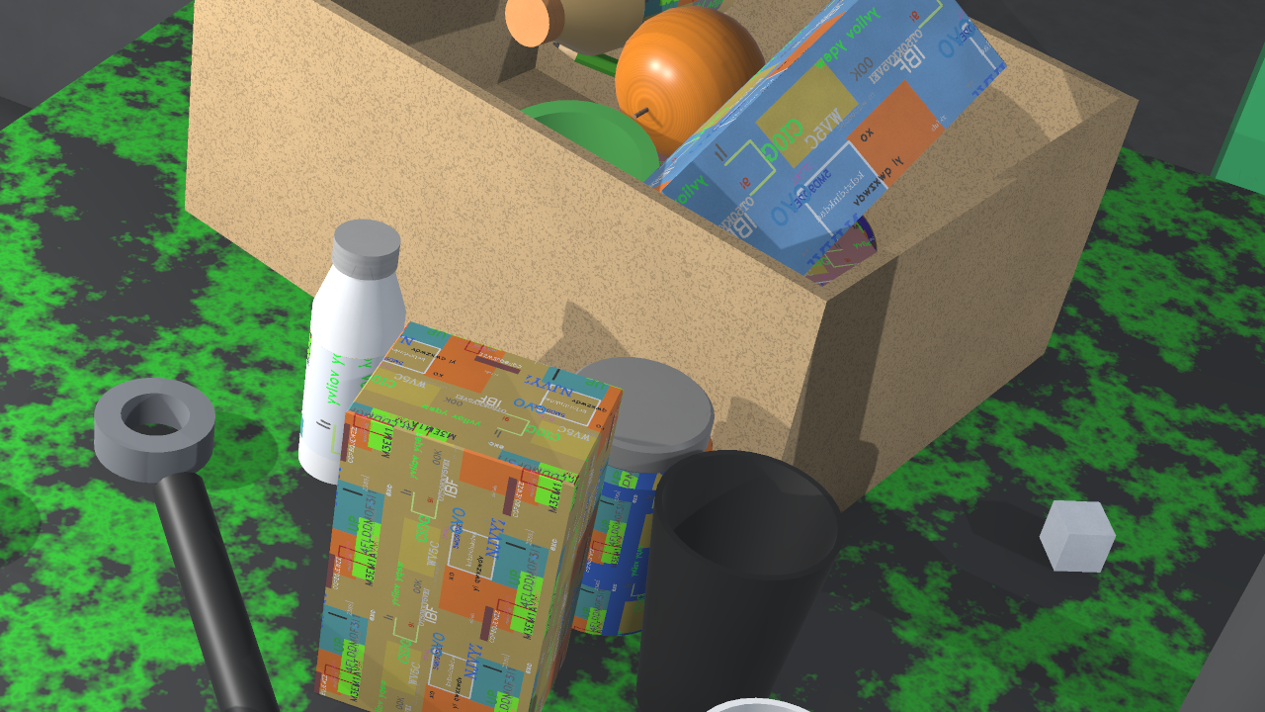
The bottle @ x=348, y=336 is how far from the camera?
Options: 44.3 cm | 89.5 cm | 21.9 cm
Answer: 89.5 cm
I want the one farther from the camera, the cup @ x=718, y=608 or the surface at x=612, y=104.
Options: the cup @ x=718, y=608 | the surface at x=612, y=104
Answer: the surface at x=612, y=104
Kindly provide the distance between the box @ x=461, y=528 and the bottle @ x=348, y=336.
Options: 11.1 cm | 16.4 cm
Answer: 16.4 cm
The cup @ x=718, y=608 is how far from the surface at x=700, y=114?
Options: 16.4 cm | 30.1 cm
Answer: 30.1 cm
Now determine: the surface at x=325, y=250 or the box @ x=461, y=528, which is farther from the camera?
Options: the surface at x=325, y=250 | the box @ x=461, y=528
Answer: the surface at x=325, y=250
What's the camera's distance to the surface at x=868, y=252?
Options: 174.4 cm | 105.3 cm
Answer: 105.3 cm
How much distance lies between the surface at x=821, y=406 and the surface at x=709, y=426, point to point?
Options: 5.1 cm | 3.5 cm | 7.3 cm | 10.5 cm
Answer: 7.3 cm
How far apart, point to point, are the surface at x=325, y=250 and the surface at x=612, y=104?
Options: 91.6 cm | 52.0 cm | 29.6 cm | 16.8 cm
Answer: 29.6 cm
